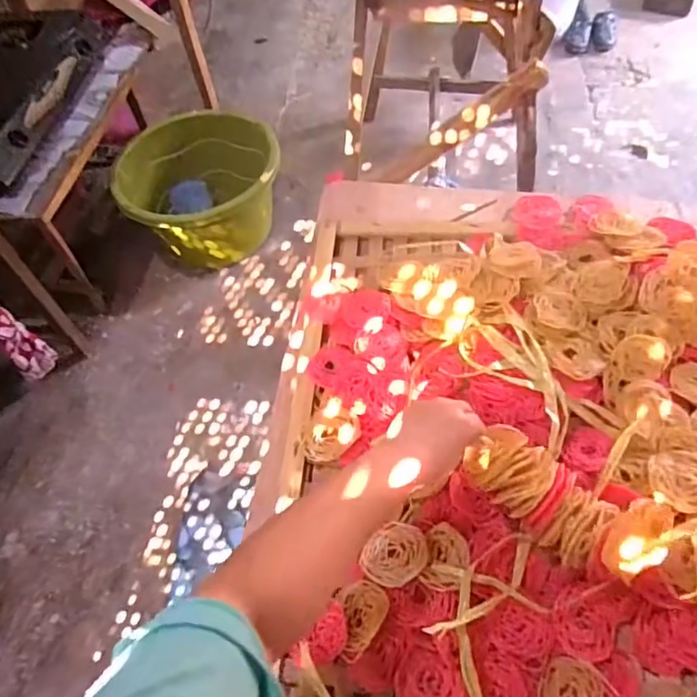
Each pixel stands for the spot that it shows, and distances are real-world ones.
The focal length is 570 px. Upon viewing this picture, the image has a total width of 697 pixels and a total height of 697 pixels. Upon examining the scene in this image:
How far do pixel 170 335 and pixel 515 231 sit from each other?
4.014 feet

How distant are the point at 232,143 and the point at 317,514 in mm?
1694

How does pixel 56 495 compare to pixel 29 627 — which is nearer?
pixel 29 627

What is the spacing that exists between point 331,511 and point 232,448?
1.126 m

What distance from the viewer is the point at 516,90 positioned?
1.109 m

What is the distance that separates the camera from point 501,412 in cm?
63.9

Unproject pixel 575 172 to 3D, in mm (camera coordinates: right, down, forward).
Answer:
(798, -620, 2012)

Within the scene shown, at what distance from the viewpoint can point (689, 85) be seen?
2.245m

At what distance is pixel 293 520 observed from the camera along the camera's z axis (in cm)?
42.6

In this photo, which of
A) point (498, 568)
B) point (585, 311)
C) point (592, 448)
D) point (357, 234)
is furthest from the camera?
point (357, 234)

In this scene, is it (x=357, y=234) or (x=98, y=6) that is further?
(x=98, y=6)

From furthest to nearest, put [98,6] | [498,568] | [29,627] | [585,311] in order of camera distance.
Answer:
[98,6] → [29,627] → [585,311] → [498,568]

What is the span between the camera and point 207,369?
1.653 m

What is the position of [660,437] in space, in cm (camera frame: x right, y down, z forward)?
(32.9, 9.4, 60.5)

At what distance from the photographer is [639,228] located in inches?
29.77

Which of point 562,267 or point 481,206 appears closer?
point 562,267

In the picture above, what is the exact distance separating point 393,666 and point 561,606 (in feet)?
0.546

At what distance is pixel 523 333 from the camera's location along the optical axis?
68.5 cm

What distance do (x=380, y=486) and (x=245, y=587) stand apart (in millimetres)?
138

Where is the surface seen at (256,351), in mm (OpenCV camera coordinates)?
(-269, 7, 1666)

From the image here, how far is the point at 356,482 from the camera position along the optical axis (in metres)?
0.469

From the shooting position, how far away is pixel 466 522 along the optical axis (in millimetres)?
584

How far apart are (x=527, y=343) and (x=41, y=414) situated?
60.65 inches
